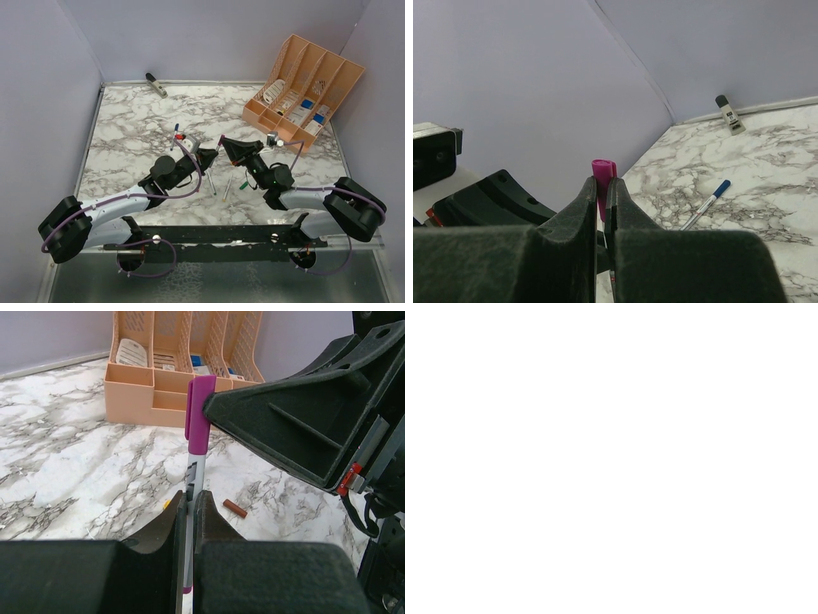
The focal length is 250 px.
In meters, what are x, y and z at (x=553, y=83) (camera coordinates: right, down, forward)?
(-0.186, -0.203, 0.729)

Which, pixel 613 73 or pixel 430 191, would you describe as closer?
pixel 430 191

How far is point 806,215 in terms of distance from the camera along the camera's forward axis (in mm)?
332

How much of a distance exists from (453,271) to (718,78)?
745mm

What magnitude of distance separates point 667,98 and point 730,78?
0.260 m

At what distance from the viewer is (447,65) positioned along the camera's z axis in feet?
1.981

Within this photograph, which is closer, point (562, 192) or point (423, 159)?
point (423, 159)

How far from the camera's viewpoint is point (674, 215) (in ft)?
1.634

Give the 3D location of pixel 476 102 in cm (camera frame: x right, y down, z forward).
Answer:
(-36.0, -12.9, 63.5)

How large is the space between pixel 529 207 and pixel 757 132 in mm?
533

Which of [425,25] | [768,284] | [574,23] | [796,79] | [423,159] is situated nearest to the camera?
[768,284]

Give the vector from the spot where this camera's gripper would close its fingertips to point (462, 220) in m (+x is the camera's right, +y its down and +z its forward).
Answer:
(-0.101, 0.029, 0.023)

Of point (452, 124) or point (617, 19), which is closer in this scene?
point (452, 124)

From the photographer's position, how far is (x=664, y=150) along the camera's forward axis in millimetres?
770

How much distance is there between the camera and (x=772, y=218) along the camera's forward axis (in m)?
0.360

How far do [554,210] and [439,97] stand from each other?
0.414 m

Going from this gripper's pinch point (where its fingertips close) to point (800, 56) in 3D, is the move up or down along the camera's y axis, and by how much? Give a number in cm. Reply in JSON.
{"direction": "up", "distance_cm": 21.7}

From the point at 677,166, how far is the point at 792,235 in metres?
0.337

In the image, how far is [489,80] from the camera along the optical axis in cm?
65.0

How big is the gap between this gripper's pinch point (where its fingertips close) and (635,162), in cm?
71.6

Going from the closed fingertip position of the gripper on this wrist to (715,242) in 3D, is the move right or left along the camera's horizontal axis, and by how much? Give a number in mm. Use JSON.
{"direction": "right", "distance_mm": 20}

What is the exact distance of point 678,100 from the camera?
85.1 cm

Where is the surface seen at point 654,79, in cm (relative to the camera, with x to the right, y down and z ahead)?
(13.1, -25.4, 86.5)

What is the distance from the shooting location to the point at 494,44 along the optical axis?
655 millimetres

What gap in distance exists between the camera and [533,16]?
27.69 inches

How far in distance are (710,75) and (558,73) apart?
1.428ft

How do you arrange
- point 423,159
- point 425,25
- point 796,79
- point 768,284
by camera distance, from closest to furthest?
point 768,284 → point 423,159 → point 796,79 → point 425,25
